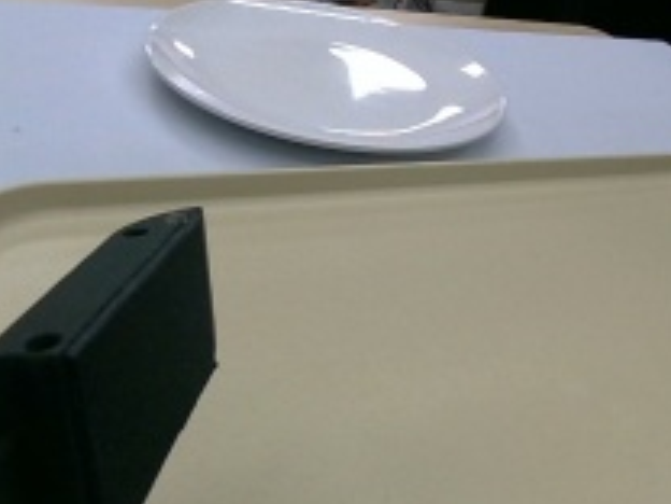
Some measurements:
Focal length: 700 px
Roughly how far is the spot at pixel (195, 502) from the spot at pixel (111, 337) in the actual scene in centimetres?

12.0cm

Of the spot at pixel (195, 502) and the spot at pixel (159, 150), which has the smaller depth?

The spot at pixel (195, 502)

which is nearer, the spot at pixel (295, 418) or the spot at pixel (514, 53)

The spot at pixel (295, 418)

